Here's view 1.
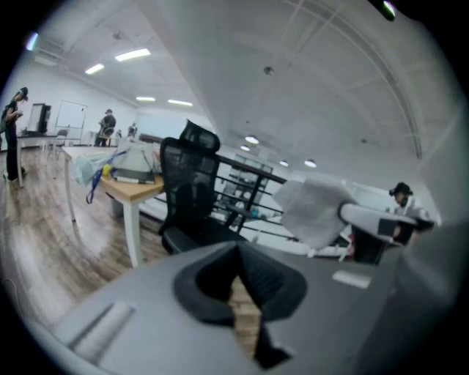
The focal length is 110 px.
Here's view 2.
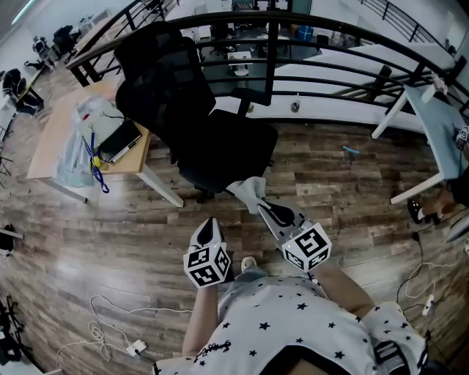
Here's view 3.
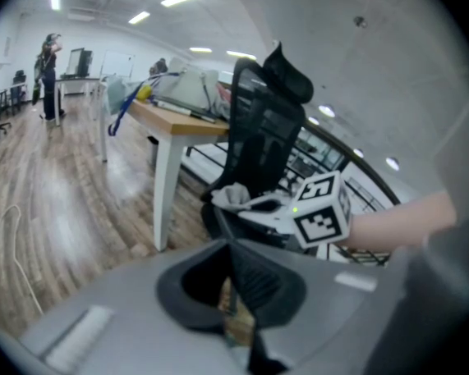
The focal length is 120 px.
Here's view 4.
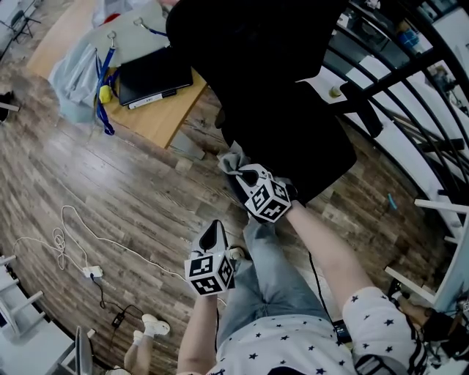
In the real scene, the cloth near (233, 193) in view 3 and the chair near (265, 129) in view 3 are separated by 34 centimetres, point to point.
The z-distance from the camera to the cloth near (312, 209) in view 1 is 13 centimetres.
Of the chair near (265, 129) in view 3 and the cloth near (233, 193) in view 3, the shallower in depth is the cloth.
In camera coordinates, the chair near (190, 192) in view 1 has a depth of 70 centimetres.
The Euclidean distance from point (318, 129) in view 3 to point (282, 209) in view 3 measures 92 centimetres.
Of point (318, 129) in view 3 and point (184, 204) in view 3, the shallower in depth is point (318, 129) in view 3.
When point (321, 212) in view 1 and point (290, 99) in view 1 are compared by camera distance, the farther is point (290, 99) in view 1.
